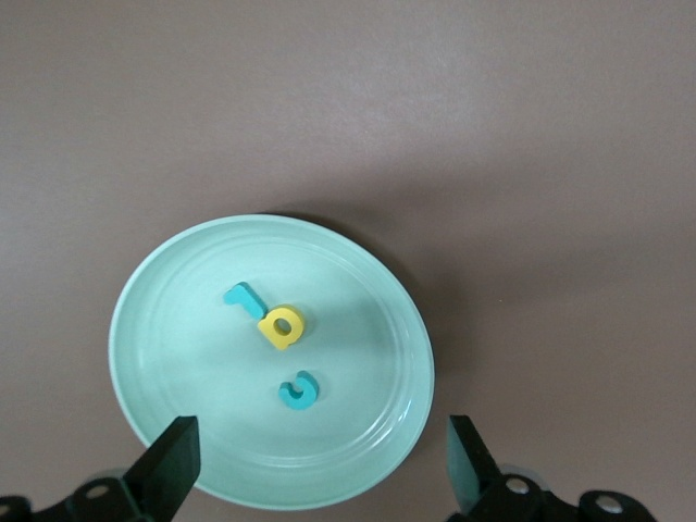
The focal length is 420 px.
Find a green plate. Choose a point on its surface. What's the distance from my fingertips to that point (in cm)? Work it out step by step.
Where the fingertips would meet: pixel (324, 425), depth ~ 16.4 cm
Green plate: pixel (186, 360), depth ~ 27.2 cm
Ahead = object depth - fingertip depth = 27.2 - 16.4 = 10.8 cm
Right of the fingertips ~ -9.6 cm
Down from the fingertips ~ -0.1 cm
Straight-line distance = sqrt(ahead**2 + right**2 + down**2) = sqrt(10.8**2 + (-9.6)**2 + (-0.1)**2) = 14.5 cm
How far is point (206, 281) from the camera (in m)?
0.256
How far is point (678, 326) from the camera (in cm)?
25.5
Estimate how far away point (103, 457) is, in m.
0.305
